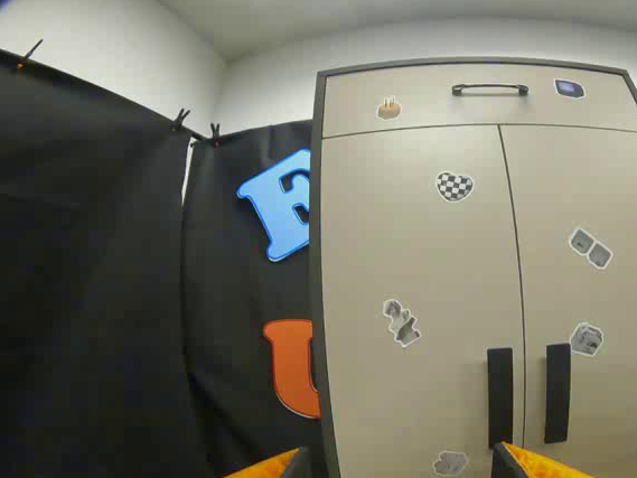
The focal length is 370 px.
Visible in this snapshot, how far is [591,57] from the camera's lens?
1.083m

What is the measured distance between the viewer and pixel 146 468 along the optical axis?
0.644 metres

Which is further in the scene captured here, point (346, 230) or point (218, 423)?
point (218, 423)

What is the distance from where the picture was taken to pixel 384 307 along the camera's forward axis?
405mm

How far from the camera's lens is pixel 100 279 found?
0.740 m

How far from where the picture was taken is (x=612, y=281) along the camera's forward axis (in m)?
0.325

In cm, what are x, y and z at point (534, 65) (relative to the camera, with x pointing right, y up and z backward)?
(30.8, 33.4, -43.3)

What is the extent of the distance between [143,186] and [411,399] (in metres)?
0.878

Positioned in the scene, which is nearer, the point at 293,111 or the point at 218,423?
the point at 218,423

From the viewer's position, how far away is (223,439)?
0.863 metres

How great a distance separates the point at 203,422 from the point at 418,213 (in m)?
0.901

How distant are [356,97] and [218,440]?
39.98 inches

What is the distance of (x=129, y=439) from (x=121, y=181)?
2.323ft

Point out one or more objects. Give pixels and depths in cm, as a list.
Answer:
- beige shoe cabinet [495,225]: 39.1 cm
- black handle [489,86]: 43.2 cm

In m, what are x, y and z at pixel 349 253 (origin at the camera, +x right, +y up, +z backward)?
(0.038, -0.020, -0.433)

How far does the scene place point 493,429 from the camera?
312 mm

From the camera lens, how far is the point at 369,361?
395mm
